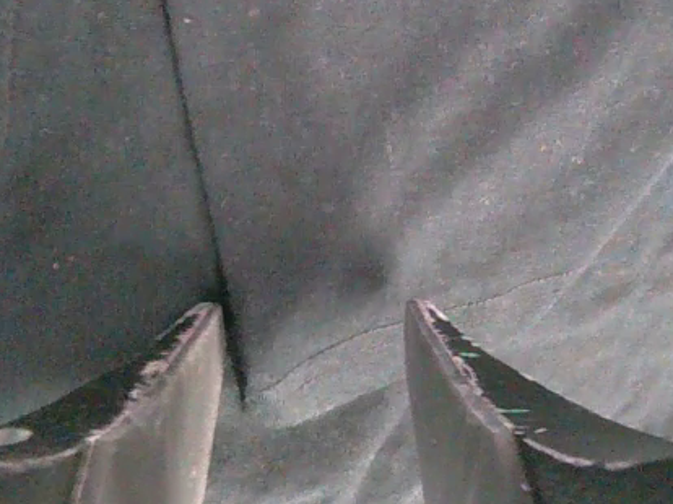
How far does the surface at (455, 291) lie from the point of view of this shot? It's roughly 17 centimetres from the lens.
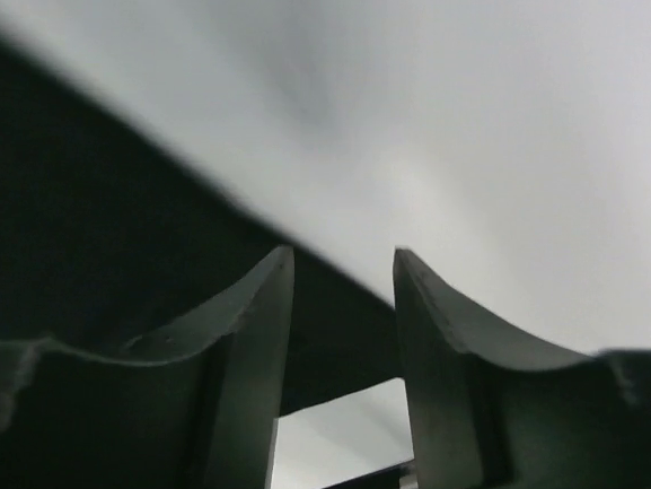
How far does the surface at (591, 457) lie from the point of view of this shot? It's roughly 3 centimetres from the lens.
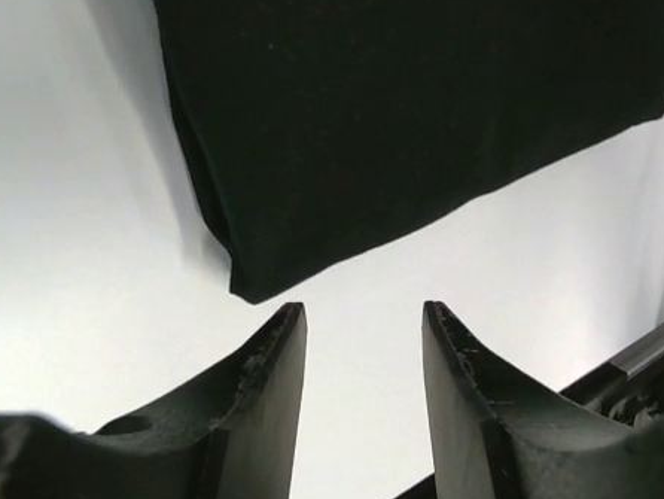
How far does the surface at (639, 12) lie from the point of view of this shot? It's roughly 29 centimetres from the lens.
